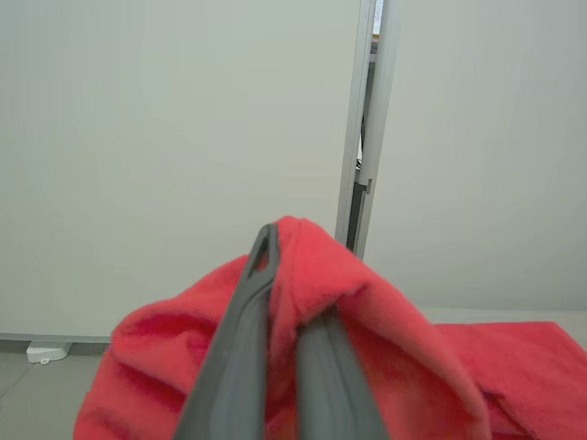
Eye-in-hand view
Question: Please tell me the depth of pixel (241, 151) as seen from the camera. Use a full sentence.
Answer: From the viewpoint of this photo, pixel (241, 151) is 61.1 cm away.

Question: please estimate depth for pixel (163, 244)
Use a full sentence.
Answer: Pixel (163, 244) appears at a camera distance of 66.1 cm.

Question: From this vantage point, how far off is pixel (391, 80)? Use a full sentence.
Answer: The distance between the lens and pixel (391, 80) is 58.7 cm.

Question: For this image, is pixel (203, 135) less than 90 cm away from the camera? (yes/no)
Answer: yes

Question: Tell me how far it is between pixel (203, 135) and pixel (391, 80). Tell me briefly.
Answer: Straight-line distance, pixel (203, 135) to pixel (391, 80): 38.6 cm.

